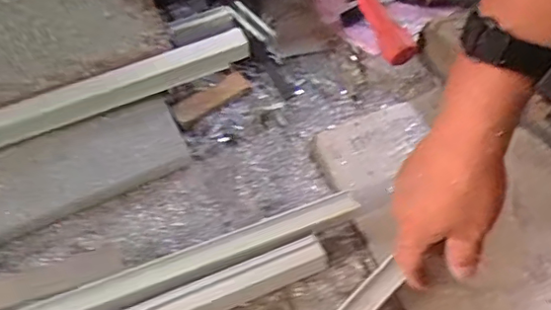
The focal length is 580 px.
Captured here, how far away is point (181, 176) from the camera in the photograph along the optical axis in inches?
22.83

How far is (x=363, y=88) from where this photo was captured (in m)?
0.643

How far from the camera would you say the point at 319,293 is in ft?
1.762

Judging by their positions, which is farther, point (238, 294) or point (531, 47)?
point (238, 294)

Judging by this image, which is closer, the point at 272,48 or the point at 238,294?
the point at 238,294

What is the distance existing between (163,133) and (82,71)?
97 millimetres

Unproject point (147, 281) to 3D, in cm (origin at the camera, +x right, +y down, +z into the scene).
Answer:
(-11.0, 10.9, 50.2)

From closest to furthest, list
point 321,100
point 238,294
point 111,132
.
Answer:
1. point 238,294
2. point 111,132
3. point 321,100

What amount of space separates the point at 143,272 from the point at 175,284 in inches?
1.17

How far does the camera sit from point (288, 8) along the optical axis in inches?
26.48

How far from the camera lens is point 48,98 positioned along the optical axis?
54.6 cm

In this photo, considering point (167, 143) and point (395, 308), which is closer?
point (395, 308)

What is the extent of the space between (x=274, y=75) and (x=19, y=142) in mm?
264

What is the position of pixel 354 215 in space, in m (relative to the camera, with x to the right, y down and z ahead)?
(0.076, 0.058, 0.560)

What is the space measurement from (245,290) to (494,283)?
228mm

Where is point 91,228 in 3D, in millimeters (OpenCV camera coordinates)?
(-175, 70, 552)

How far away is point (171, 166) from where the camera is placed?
57.9 centimetres

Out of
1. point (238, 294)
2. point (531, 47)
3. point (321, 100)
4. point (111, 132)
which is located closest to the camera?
point (531, 47)

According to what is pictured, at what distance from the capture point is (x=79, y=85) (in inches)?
21.72

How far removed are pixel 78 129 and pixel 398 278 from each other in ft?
1.077

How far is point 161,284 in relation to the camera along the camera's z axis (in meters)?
0.501

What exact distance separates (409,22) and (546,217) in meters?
0.266

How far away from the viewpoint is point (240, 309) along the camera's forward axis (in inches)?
20.47
